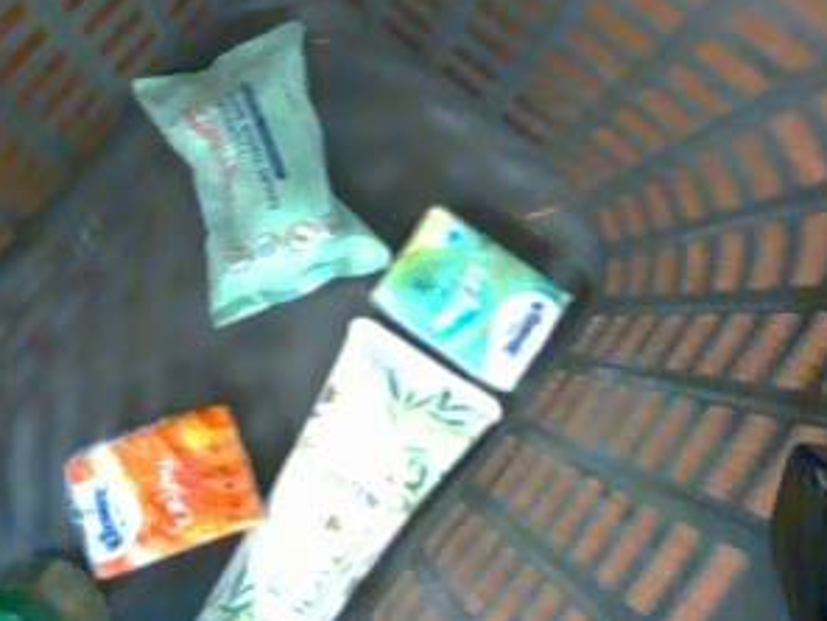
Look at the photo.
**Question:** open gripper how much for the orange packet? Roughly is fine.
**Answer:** about 2 inches

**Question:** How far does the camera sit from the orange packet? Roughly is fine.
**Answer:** about 15 inches

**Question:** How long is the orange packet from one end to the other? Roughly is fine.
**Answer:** about 3 inches

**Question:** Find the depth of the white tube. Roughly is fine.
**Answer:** about 15 inches

